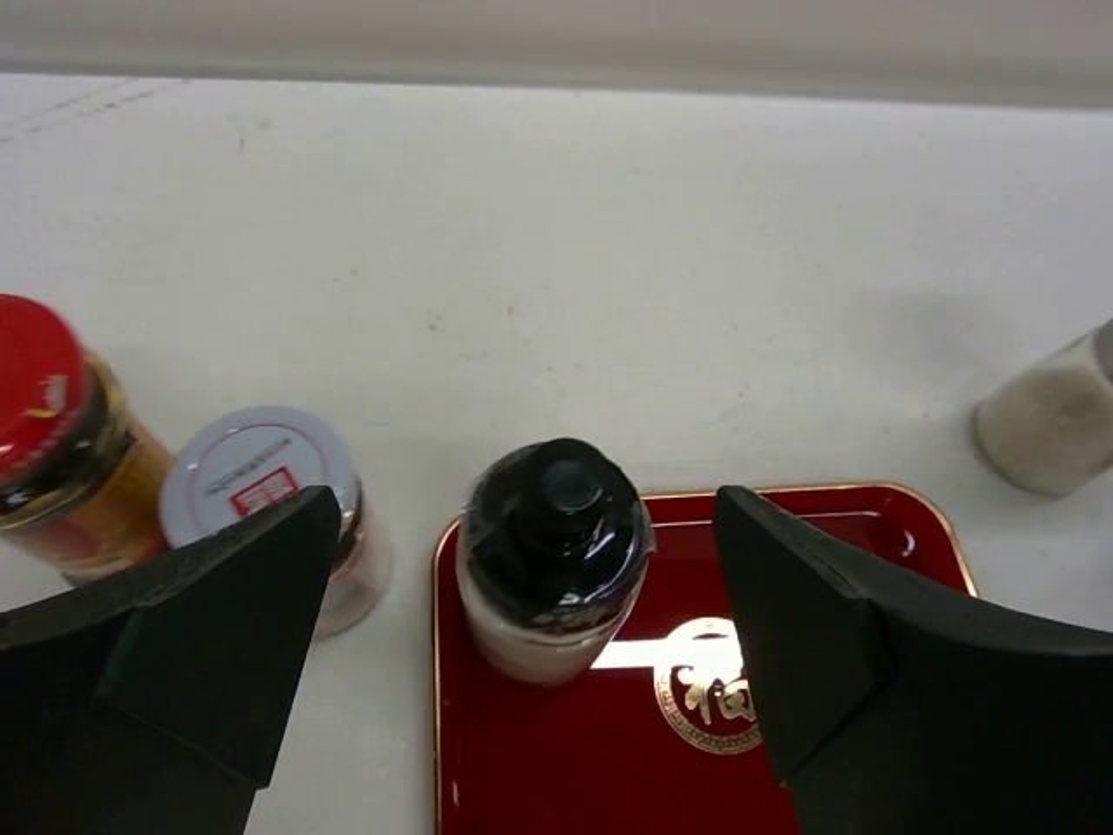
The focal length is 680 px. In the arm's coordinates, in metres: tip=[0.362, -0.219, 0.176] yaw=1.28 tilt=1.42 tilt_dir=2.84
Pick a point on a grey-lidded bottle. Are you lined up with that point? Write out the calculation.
Grey-lidded bottle: pixel (553, 547)
Spot straight below the gripper: (509, 579)
Offset right in the image ≈ 0.011 m
Offset up in the image ≈ 0.005 m
Image right, in the arm's axes = (cos(yaw), sin(yaw)) = (cos(1.28), sin(1.28)) = (0.287, 0.958)
Image up, in the arm's axes = (-sin(yaw), cos(yaw)) = (-0.958, 0.287)
Move = offset right · image right + offset up · image up = 0.011 · (0.287, 0.958) + 0.005 · (-0.958, 0.287) = (-0.002, 0.012) m
Target = tip + move = (0.362, -0.219) + (-0.002, 0.012) = (0.360, -0.207) m
Length of the move = √((-0.002)² + 0.012²) = 0.012 m
Lined up (within 0.02 m)? 0.012 < 0.02, so yes
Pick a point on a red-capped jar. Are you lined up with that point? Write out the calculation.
Red-capped jar: pixel (82, 468)
Spot straight below the gripper: (509, 579)
Offset right in the image ≈ -0.132 m
Offset up in the image ≈ 0.032 m
Image right, in the arm's axes = (cos(yaw), sin(yaw)) = (cos(1.28), sin(1.28)) = (0.287, 0.958)
Image up, in the arm's axes = (-sin(yaw), cos(yaw)) = (-0.958, 0.287)
Move = offset right · image right + offset up · image up = -0.132 · (0.287, 0.958) + 0.032 · (-0.958, 0.287) = (-0.069, -0.117) m
Target = tip + move = (0.362, -0.219) + (-0.069, -0.117) = (0.293, -0.336) m
Length of the move = √((-0.069)² + (-0.117)²) = 0.136 m
Lined up (within 0.02 m)? 0.136 ≥ 0.02, so no
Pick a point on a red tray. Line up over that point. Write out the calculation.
Red tray: pixel (644, 747)
Spot straight below the gripper: (509, 579)
Offset right in the image ≈ 0.062 m
Offset up in the image ≈ -0.033 m
Image right, in the arm's axes = (cos(yaw), sin(yaw)) = (cos(1.28), sin(1.28)) = (0.287, 0.958)
Image up, in the arm's axes = (-sin(yaw), cos(yaw)) = (-0.958, 0.287)
Move = offset right · image right + offset up · image up = 0.062 · (0.287, 0.958) + (-0.033) · (-0.958, 0.287) = (0.049, 0.050) m
Target = tip + move = (0.362, -0.219) + (0.049, 0.050) = (0.411, -0.169) m
Length of the move = √(0.049² + 0.050²) = 0.070 m
Lined up before the move (within 0.02 m)? 0.070 ≥ 0.02, so no
